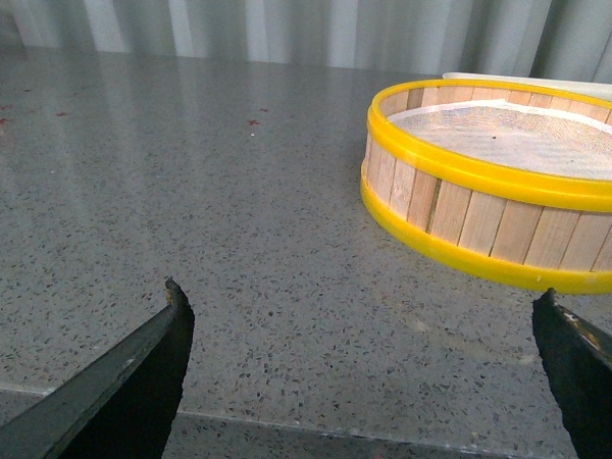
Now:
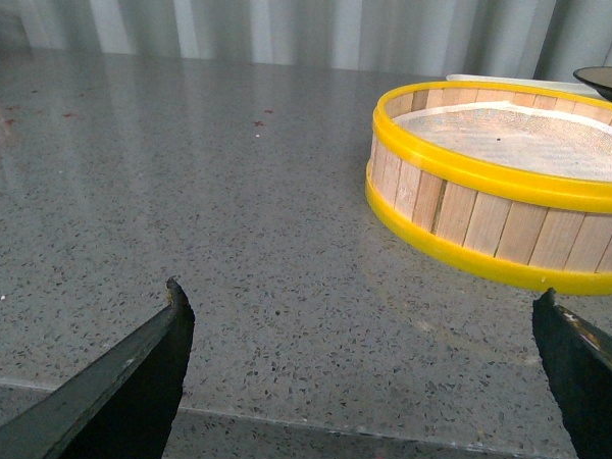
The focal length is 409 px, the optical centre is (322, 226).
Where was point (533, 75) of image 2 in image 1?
[530, 74]
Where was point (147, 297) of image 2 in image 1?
[138, 298]
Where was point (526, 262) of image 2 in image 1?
[521, 261]
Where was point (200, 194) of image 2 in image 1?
[194, 193]
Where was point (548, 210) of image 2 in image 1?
[543, 209]
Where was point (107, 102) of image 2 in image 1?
[101, 101]
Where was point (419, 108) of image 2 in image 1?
[414, 106]
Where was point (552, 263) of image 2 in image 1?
[547, 262]
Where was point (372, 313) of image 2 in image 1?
[366, 314]
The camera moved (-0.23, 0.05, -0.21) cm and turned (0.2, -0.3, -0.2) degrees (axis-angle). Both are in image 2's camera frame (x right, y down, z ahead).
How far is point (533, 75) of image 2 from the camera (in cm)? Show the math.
Match in image 1: (530, 74)
Lens distortion: small
Corrected for the turn = (530, 74) rotated by (-0.2, 0.3, 0.2) degrees = (533, 76)
Shift in y = 76 - 75 = 1 px, too small to triangulate
Depth by eye ≈ 72.7 cm
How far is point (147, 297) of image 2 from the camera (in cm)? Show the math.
Match in image 1: (138, 298)
Lens distortion: small
Corrected for the turn = (138, 298) rotated by (-0.2, 0.3, 0.2) degrees = (140, 299)
Shift in x = 140 - 147 = -7 px, too small to triangulate
Depth by eye ≈ 21.1 cm
